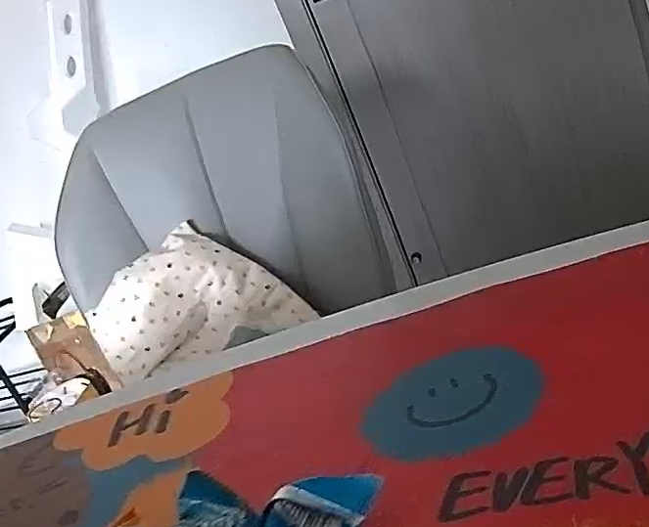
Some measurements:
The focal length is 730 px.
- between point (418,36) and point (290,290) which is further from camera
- point (418,36)
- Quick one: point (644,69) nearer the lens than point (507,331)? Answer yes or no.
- no
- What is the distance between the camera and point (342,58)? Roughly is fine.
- approximately 6 feet
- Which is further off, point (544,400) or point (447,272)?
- point (447,272)
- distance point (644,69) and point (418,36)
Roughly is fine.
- approximately 2 feet
